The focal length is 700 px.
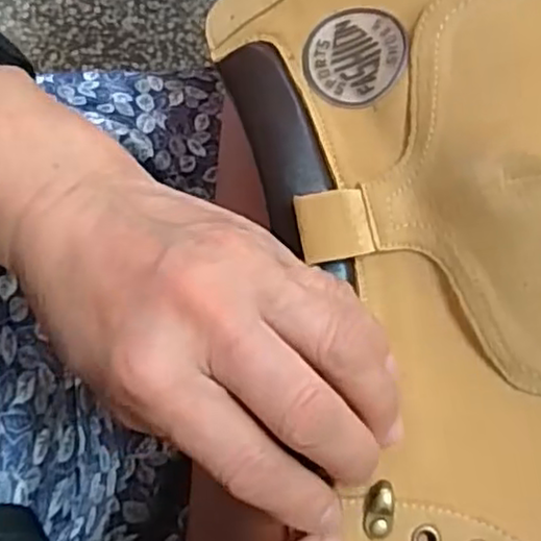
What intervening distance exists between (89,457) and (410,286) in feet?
0.577

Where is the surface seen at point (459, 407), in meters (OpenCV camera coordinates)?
(0.064, 0.045, 0.245)

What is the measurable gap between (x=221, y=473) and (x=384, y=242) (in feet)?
0.301

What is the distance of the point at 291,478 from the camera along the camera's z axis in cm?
20.6

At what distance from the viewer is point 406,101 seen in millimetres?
238

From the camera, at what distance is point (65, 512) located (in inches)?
12.28

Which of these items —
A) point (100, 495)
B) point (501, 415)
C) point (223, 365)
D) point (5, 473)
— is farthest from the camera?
point (100, 495)

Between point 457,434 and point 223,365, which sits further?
point 457,434

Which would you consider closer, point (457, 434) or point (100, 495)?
point (457, 434)

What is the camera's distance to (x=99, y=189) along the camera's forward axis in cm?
22.0

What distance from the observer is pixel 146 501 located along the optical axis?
0.408 metres

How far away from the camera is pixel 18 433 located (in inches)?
11.50

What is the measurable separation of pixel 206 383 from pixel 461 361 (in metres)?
0.098

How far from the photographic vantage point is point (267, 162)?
24.4 centimetres

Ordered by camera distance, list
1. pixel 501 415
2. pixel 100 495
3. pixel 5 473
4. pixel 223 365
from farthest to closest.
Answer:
pixel 100 495 > pixel 5 473 > pixel 501 415 > pixel 223 365

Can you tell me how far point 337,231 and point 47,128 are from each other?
10.0 centimetres

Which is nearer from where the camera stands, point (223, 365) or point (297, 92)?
point (223, 365)

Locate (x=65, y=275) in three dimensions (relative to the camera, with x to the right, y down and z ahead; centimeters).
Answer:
(-6.0, 0.1, 20.8)

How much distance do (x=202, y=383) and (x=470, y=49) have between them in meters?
0.141

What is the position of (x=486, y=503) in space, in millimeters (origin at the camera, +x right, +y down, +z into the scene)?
(71, 75, 241)

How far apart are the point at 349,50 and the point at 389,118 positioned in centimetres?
3.3

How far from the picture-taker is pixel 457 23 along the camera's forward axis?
235 millimetres

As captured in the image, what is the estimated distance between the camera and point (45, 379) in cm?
31.0
